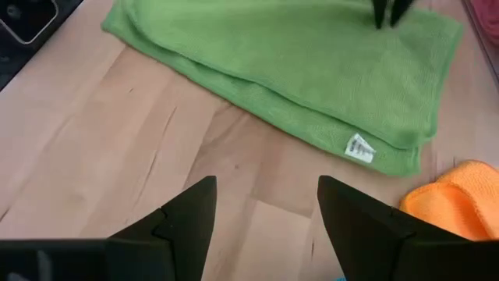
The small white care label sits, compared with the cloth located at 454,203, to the left in the photo.
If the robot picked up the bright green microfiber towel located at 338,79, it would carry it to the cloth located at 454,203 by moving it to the right in the frame.
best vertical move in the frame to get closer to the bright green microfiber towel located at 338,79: up
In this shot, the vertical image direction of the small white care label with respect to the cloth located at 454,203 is up.
